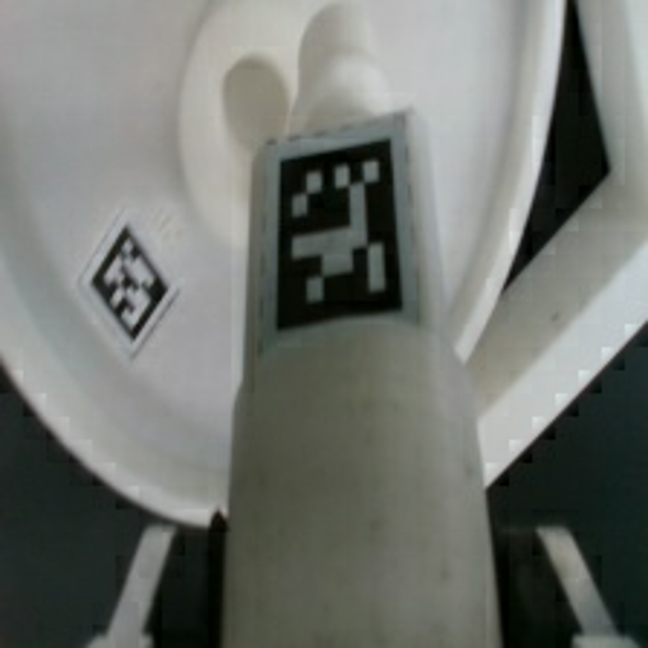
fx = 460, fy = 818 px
camera depth of pixel 85,406	7.2 inches.
real distance pixel 470,203 to pixel 85,406	6.3 inches.
closer to camera (pixel 574,406 vs pixel 470,203)	Pixel 470,203.
direct distance pixel 608,568–pixel 594,481	1.9 inches.
Distance (pixel 24,432, pixel 432,85)	7.1 inches.
pixel 594,481 depth value	9.5 inches.
pixel 432,85 camera depth	6.4 inches.
nearer the camera, pixel 608,568 or pixel 24,432	Pixel 24,432.
